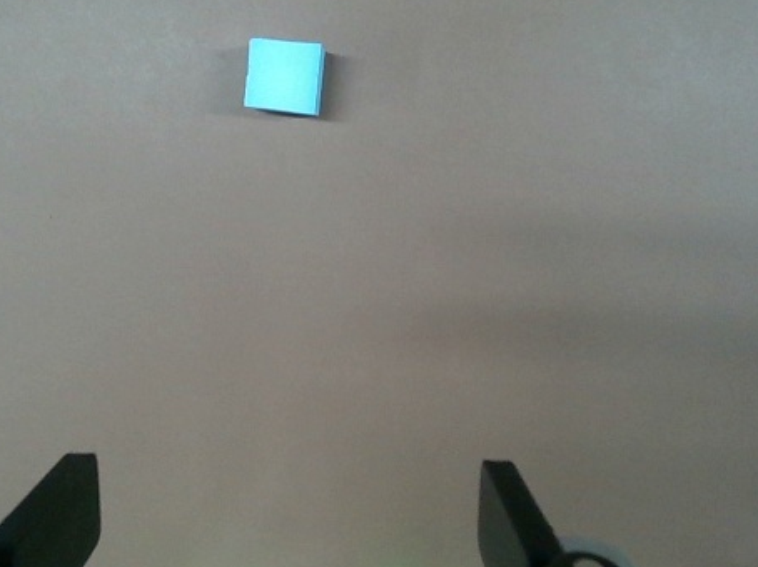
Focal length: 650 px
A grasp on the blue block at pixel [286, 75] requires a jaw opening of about 0.070 m.
